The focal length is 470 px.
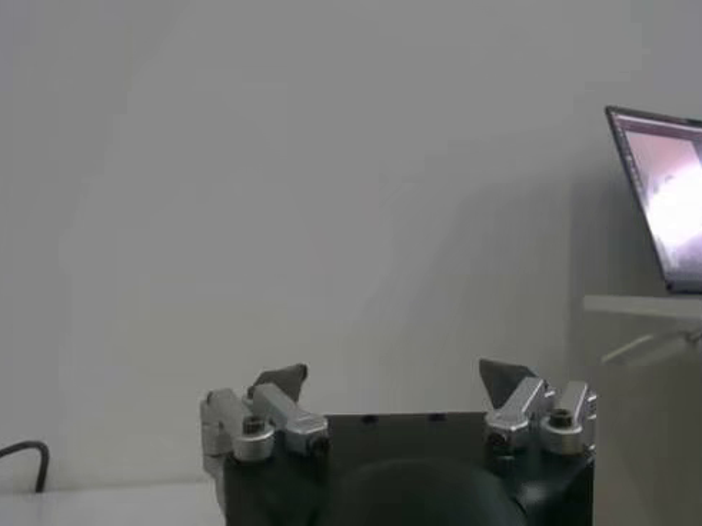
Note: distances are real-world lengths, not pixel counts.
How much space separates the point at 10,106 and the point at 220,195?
0.23m

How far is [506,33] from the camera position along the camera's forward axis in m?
0.63

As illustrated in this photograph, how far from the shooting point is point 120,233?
0.54 m

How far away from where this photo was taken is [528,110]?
0.64 m

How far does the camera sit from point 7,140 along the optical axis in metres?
0.52

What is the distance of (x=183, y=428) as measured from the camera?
1.797 ft

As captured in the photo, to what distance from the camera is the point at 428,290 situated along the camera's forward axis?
60.5cm

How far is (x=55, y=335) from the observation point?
530 millimetres

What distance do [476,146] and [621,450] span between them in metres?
0.48

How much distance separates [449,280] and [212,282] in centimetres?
29.4

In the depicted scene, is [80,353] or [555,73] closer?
[80,353]

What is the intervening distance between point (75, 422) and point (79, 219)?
0.22 m

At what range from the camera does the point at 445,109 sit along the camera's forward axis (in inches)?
24.25

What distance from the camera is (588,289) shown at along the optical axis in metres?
0.65

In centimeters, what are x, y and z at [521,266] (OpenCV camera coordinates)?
(23.3, 0.5, 63.0)

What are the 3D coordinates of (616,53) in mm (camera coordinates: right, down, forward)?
(395, -311, 674)

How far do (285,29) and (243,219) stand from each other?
234 millimetres

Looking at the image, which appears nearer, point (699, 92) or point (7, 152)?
point (7, 152)

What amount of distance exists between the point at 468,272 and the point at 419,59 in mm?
284

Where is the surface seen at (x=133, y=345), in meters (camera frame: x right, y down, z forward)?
(-0.243, 0.093, 0.543)

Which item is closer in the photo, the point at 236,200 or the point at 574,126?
the point at 236,200
